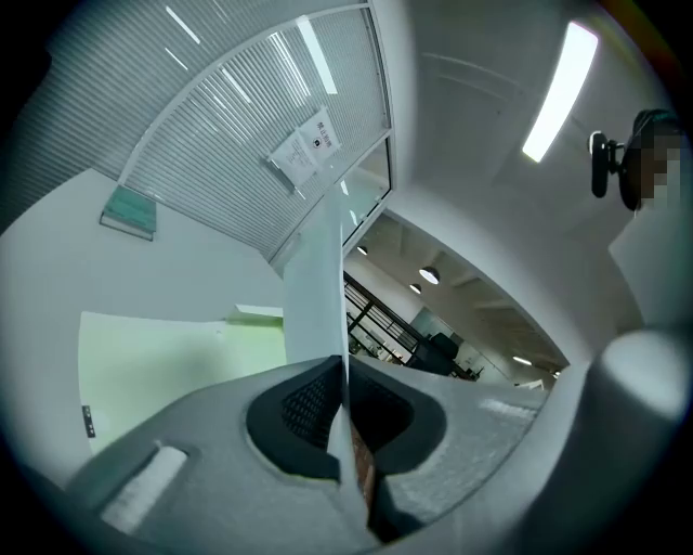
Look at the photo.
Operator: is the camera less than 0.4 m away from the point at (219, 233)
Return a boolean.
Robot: false
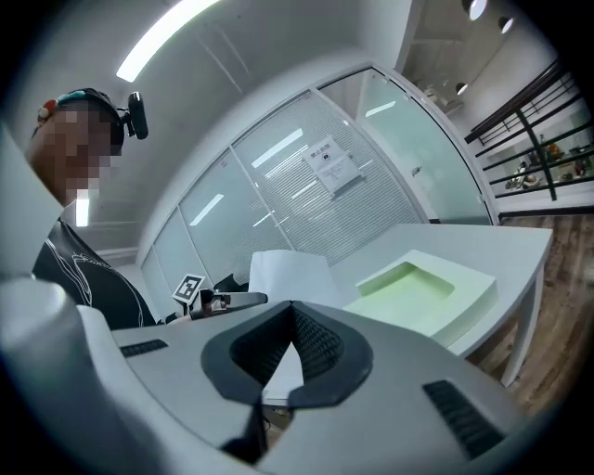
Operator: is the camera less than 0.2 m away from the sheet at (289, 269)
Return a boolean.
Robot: false
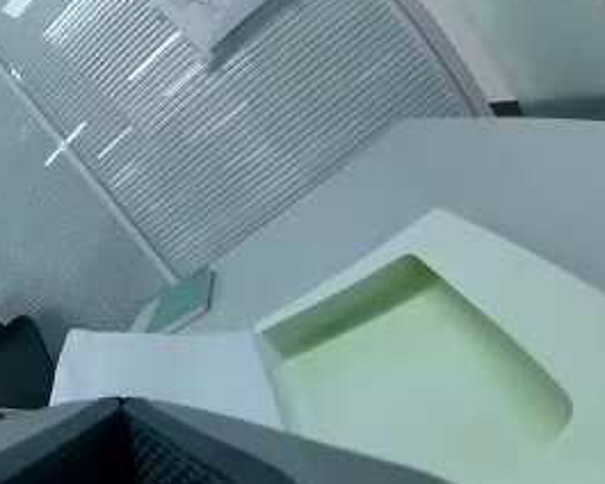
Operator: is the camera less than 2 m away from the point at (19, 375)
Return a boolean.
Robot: true
